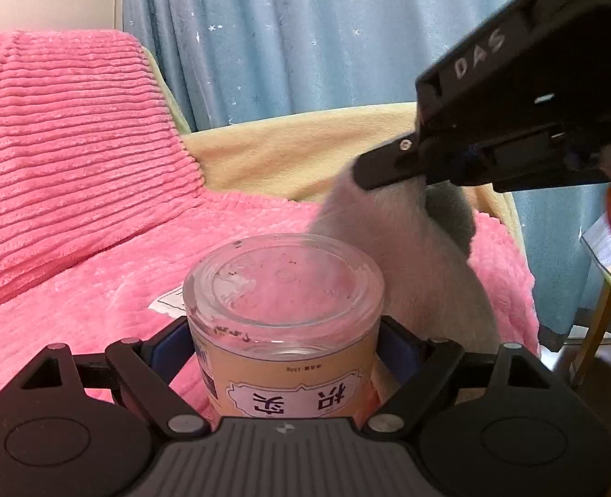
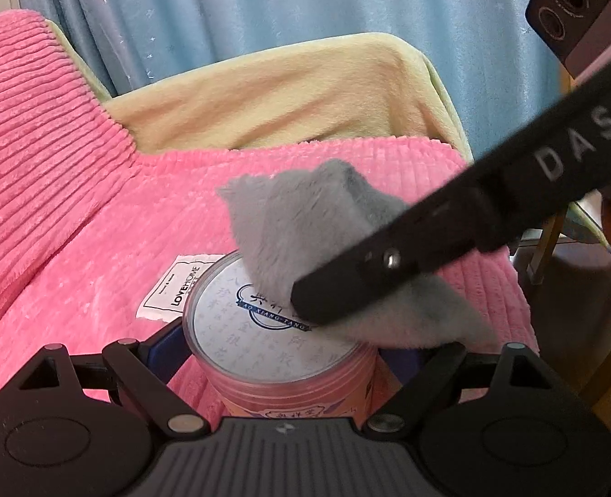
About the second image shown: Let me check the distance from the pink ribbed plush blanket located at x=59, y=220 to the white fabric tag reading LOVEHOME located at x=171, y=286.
254 millimetres
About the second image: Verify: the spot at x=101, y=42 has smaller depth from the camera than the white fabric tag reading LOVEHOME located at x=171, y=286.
no
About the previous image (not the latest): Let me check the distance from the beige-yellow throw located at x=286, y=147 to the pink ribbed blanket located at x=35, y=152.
407 millimetres
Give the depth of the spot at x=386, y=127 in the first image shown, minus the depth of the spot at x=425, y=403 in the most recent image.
414 millimetres
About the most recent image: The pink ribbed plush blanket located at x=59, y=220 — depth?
379 millimetres
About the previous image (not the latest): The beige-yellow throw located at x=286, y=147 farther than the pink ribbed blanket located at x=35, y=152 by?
212 millimetres
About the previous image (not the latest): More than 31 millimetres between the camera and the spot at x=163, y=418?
yes
